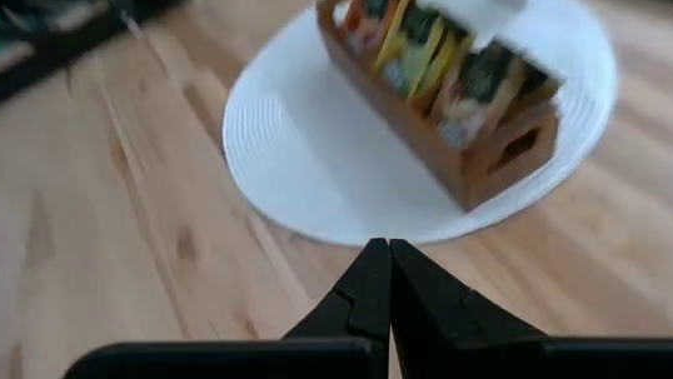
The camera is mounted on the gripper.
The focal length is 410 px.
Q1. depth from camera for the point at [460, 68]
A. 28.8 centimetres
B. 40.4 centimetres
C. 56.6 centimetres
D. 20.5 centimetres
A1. A

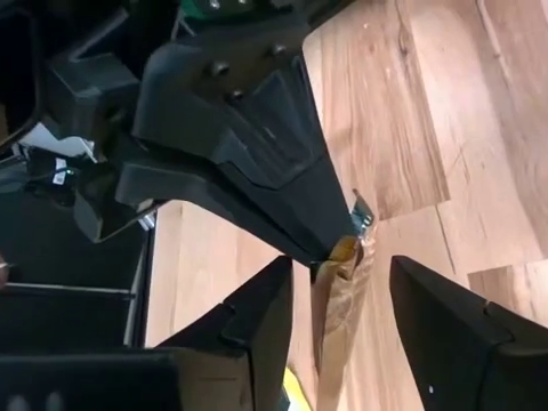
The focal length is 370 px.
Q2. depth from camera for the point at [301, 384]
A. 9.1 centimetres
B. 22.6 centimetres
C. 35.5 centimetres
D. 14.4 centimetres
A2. B

